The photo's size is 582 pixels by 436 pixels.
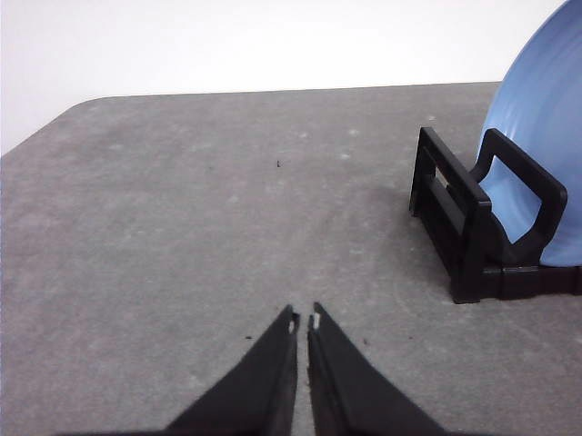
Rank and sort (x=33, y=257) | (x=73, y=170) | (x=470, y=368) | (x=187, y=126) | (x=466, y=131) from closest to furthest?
(x=470, y=368)
(x=33, y=257)
(x=73, y=170)
(x=466, y=131)
(x=187, y=126)

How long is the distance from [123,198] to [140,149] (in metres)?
0.123

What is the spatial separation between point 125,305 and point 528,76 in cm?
36.1

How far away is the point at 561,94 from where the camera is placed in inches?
12.69

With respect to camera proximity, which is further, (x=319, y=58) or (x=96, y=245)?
(x=319, y=58)

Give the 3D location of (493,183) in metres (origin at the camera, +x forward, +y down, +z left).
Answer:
(0.342, -0.028, -0.157)

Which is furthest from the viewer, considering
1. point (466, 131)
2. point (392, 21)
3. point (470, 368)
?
point (392, 21)

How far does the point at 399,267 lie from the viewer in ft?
1.025

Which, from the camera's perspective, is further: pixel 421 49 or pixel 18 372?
pixel 421 49

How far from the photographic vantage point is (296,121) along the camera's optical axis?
1.910ft

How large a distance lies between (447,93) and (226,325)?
0.544m

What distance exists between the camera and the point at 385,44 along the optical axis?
668 millimetres

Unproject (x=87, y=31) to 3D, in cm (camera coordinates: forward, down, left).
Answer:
(65.6, -29.5, 34.0)

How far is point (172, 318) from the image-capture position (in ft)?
0.913

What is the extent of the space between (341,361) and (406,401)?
17 millimetres

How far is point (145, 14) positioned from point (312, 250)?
526mm

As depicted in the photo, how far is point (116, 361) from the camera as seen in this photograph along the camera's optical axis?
25.1cm

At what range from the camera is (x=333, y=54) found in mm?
675

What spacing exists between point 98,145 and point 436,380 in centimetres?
49.1

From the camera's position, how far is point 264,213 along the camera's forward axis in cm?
38.3

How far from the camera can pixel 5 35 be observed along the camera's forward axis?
0.657m

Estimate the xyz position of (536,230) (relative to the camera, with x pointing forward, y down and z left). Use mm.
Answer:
(272, 8, -153)

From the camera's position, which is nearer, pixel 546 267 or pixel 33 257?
pixel 546 267
